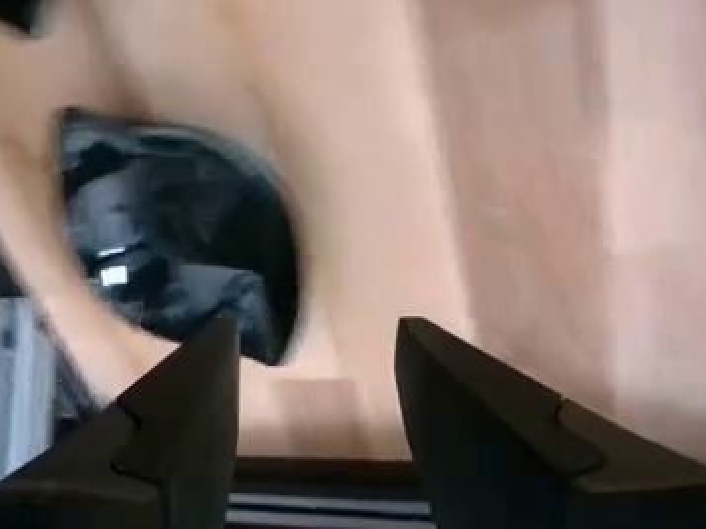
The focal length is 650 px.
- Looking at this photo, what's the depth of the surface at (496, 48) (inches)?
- 6.8 in
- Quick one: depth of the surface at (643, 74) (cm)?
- 17.2 cm
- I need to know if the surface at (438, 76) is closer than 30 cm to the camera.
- Yes
